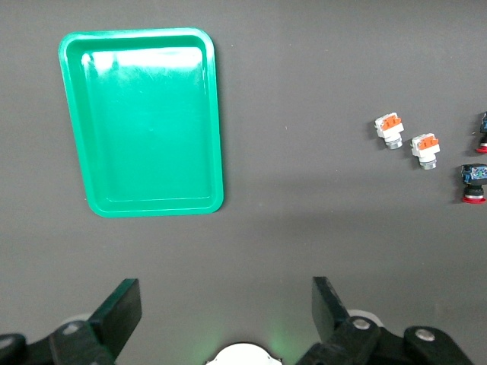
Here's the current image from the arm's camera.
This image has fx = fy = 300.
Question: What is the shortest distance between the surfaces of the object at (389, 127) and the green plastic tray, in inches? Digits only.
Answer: 11.3

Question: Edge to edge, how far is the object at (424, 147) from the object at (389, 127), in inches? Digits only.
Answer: 0.9

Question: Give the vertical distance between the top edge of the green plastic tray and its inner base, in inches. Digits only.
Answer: 1.1

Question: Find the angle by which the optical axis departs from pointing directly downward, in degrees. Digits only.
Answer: 16

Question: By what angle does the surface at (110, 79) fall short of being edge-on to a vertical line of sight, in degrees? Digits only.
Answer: 90

